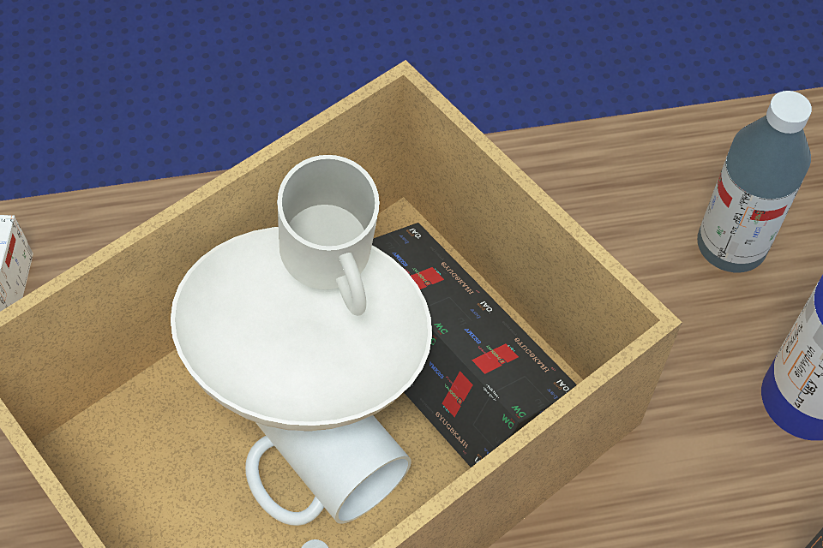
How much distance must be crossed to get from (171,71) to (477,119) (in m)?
0.519

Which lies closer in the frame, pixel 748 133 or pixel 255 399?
pixel 255 399

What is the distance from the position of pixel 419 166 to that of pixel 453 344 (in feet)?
0.601

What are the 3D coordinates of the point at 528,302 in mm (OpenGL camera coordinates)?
(96, -23, -998)

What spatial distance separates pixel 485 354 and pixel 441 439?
96mm

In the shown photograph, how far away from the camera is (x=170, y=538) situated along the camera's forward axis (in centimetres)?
92.7

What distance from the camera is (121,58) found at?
2.059 metres

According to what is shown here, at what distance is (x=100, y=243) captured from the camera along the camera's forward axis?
1.066 metres

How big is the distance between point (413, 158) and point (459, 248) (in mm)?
89

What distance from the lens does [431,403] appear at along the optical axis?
937mm

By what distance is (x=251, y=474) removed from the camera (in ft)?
3.049

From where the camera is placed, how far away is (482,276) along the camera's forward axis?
41.21 inches

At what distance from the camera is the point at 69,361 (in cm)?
91.7

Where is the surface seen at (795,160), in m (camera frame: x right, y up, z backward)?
(0.293, 0.087, -0.932)

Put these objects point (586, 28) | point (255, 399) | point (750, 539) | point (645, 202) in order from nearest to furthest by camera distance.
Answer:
point (255, 399)
point (750, 539)
point (645, 202)
point (586, 28)

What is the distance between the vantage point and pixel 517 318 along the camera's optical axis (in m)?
1.026

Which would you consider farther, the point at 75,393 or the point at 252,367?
the point at 75,393
